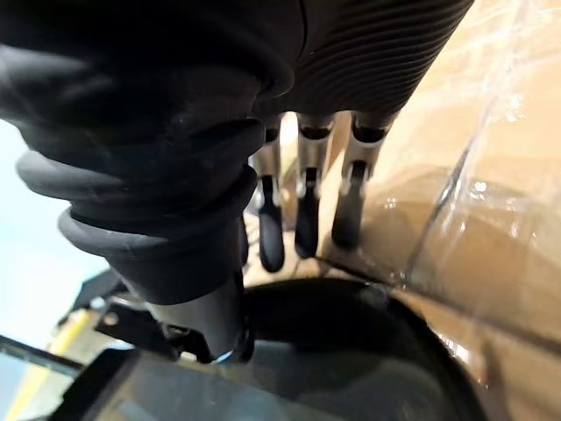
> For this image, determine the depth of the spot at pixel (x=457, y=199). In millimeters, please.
about 138 mm
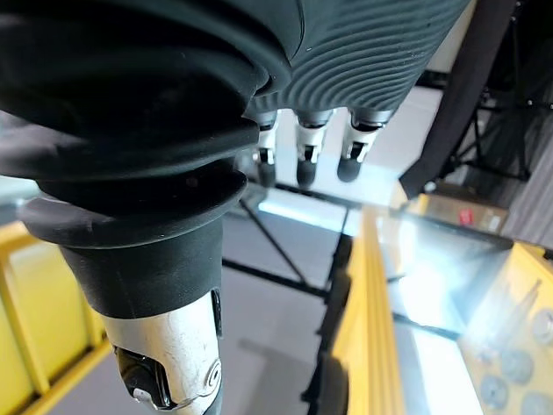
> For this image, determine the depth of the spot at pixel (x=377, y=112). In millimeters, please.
about 122 mm
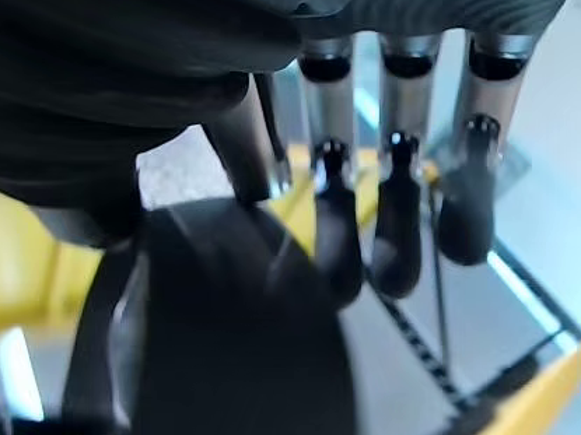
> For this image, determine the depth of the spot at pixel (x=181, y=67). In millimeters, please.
about 59 mm
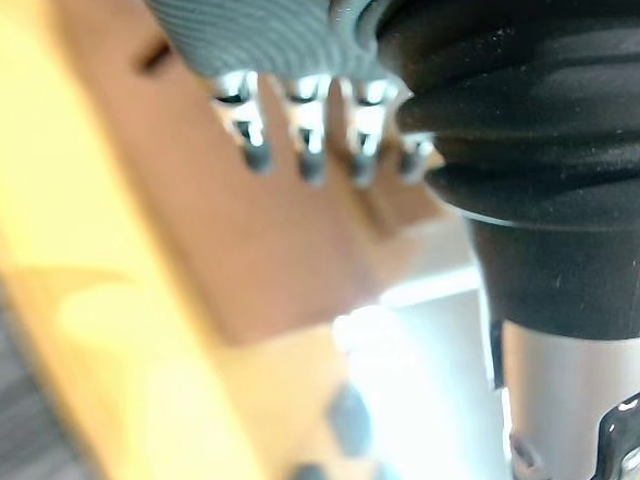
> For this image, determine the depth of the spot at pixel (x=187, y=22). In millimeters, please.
about 81 mm
